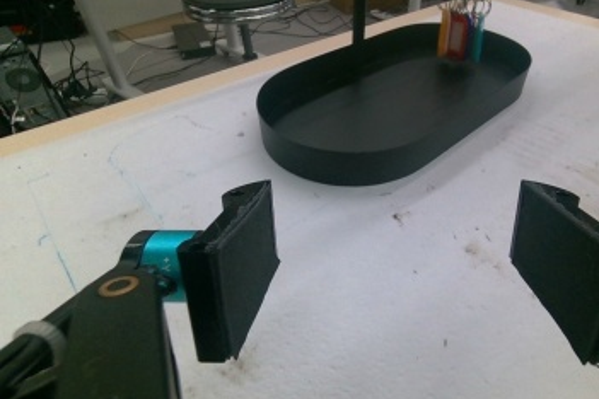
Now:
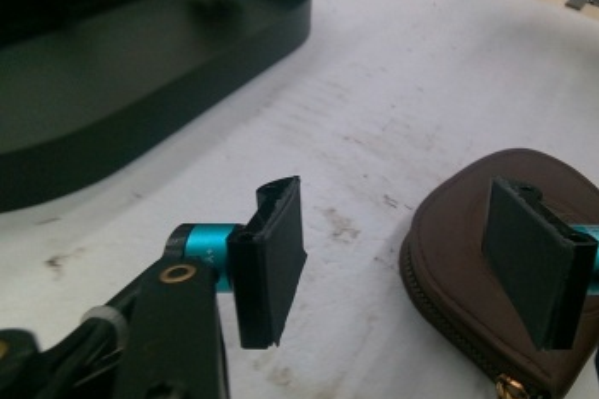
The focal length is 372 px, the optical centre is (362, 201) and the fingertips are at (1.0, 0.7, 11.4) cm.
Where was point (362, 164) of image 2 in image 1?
[584, 187]
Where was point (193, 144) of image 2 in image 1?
[458, 159]
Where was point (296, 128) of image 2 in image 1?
[527, 157]
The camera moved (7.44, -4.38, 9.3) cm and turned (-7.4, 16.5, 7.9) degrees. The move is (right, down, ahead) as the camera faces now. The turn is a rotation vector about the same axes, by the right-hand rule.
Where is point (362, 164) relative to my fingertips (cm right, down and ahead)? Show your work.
Match in image 1: (584, 187)
Lens distortion: small
Corrected for the turn = (584, 187) rotated by (7.4, -16.5, -7.9) degrees = (453, 122)
Disparity in x = 453 - 362 = 91 px
Pixels from centre = 453 - 362 = 91 px
Depth = (focal length · move right - pixels from centre · move ahead) / disparity = (372 · 7.44 - 91 · 9.3) / 91 = (2767.68 - 846.3) / 91 = 1921.38 / 91 = 21.1 cm
Right of the camera = (x - centre x) · depth / focal length = (362 - 362) · 21.1 / 372 = 0.0 cm
Down from the camera = (y - centre y) · depth / focal length = (164 - 201) · 21.1 / 372 = -2.1 cm
Offset = (right, down, depth) - fingertips = (0.0, -2.1, 21.1) - (1.0, 0.7, 11.4) = (-1.0, -2.8, 9.7) cm
Would closing now pinch that exact spot? no
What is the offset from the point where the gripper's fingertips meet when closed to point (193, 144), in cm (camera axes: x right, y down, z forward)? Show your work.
Match in image 1: (458, 159)
Lens distortion: small
Corrected for the turn = (458, 159) rotated by (7.4, -16.5, -7.9) degrees = (340, 106)
Disparity in x = 340 - 193 = 147 px
Pixels from centre = 340 - 362 = -22 px
Depth = (focal length · move right - pixels from centre · move ahead) / disparity = (372 · 7.44 - (-22) · 9.3) / 147 = (2767.68 - (-204.6)) / 147 = 2972.28 / 147 = 20.2 cm
Right of the camera = (x - centre x) · depth / focal length = (193 - 362) · 20.2 / 372 = -9.2 cm
Down from the camera = (y - centre y) · depth / focal length = (144 - 201) · 20.2 / 372 = -3.1 cm
Offset = (right, down, depth) - fingertips = (-9.2, -3.1, 20.2) - (1.0, 0.7, 11.4) = (-10.2, -3.8, 8.8) cm
Would closing now pinch that exact spot? no
